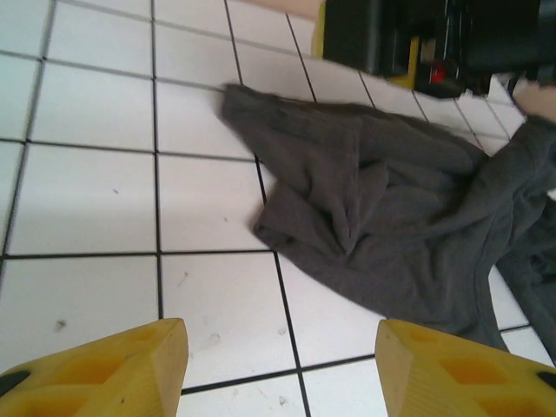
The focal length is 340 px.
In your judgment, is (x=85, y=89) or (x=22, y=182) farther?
(x=85, y=89)

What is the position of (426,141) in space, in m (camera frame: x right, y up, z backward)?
(0.179, 0.083, -0.407)

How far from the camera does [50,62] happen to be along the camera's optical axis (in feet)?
1.054

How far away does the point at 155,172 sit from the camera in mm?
303

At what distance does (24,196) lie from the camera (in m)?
0.251

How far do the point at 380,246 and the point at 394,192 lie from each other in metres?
0.083

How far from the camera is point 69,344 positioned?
21.6cm

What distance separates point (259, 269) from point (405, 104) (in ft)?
1.252

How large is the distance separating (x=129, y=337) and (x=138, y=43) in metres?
0.388

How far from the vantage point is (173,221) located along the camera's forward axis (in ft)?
0.938

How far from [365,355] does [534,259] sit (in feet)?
0.998

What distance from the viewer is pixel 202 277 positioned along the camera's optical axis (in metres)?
0.271

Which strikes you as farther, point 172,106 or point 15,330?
point 172,106

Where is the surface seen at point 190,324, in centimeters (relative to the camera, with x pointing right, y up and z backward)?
(-6.2, -8.3, -24.9)

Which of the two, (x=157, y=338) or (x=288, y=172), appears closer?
(x=157, y=338)

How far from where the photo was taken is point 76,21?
0.360 m

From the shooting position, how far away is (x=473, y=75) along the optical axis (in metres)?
0.191

